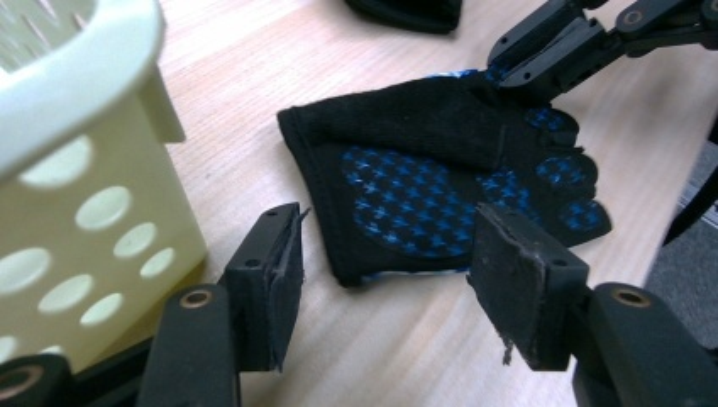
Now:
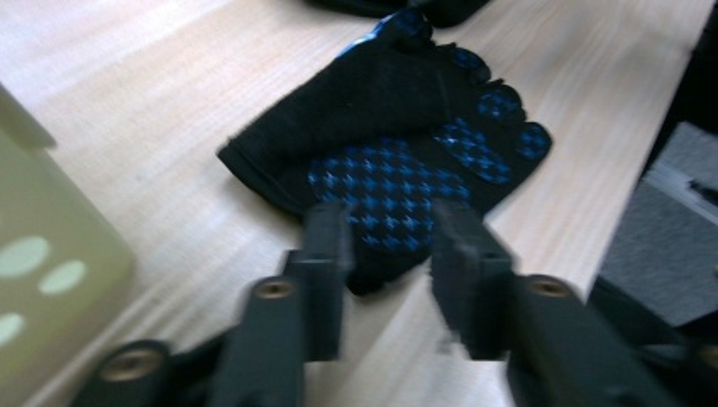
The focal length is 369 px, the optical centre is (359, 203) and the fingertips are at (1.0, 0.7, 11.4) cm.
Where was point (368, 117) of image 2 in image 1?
[416, 132]
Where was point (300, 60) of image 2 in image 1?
[353, 70]
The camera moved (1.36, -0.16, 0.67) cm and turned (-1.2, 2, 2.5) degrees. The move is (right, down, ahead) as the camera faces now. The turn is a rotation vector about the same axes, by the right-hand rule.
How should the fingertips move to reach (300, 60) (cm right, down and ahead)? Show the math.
In image 1: (353, 70)
Lens distortion: small
With the camera's turn undone = (353, 70) rotated by (1.2, -2, -2.5) degrees = (334, 62)
Shift in x = 334 − 300 = 34 px
Pixels from centre = 334 − 359 = -25 px
Depth = (focal length × move right − pixels from centre × move ahead) ÷ shift = (369 × 1.36 − (-25) × 0.67) ÷ 34 = (501.84 − (-16.75)) ÷ 34 = 518.59 ÷ 34 = 15.3 cm
Right of the camera = (x − centre x) × depth ÷ focal length = (300 − 359) × 15.3 ÷ 369 = -2.4 cm
Down from the camera = (y − centre y) × depth ÷ focal length = (60 − 203) × 15.3 ÷ 369 = -5.9 cm
Offset = (right, down, depth) − fingertips = (-2.4, -5.9, 15.3) − (1.0, 0.7, 11.4) = (-3.4, -6.6, 3.9) cm
Between the fingers? no
